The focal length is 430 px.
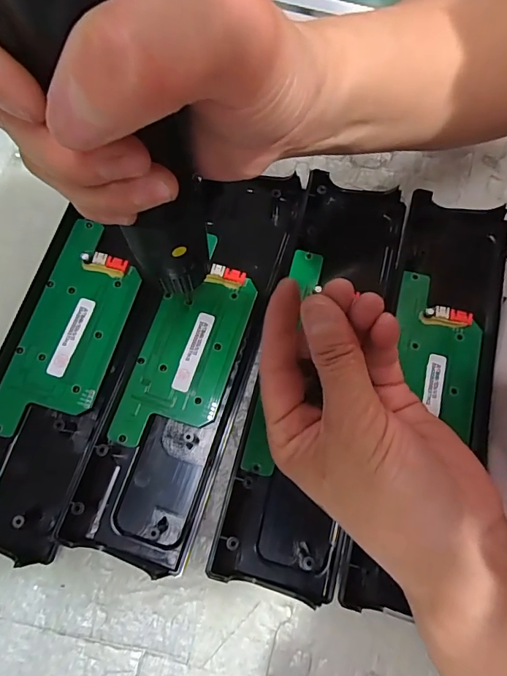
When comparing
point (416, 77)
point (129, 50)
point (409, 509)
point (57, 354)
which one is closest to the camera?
point (129, 50)

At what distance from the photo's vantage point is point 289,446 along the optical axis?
0.185 meters

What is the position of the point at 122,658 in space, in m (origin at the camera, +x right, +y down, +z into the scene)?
(-0.068, 0.166, 0.223)

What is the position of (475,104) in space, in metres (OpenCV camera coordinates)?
(0.109, -0.115, 0.211)

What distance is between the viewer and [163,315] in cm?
26.2

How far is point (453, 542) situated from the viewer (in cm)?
14.8

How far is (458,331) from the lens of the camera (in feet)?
0.864

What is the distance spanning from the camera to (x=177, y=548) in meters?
0.233

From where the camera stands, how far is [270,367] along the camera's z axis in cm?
18.8

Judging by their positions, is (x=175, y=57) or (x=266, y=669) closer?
(x=175, y=57)

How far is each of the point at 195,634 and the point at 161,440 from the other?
0.335ft

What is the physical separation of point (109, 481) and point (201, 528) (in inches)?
2.27

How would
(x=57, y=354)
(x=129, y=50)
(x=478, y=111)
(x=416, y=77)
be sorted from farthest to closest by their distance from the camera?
1. (x=57, y=354)
2. (x=478, y=111)
3. (x=416, y=77)
4. (x=129, y=50)

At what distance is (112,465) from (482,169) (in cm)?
31.8

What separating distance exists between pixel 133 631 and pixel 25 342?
0.170 metres

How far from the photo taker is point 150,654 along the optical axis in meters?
0.225

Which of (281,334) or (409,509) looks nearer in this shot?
(409,509)

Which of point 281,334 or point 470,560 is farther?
point 281,334

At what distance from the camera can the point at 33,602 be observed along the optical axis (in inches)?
9.01

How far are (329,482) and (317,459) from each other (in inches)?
0.40

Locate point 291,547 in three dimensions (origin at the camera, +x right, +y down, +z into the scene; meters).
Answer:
(0.021, 0.116, 0.237)

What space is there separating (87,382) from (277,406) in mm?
124

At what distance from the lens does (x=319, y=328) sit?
0.167 metres
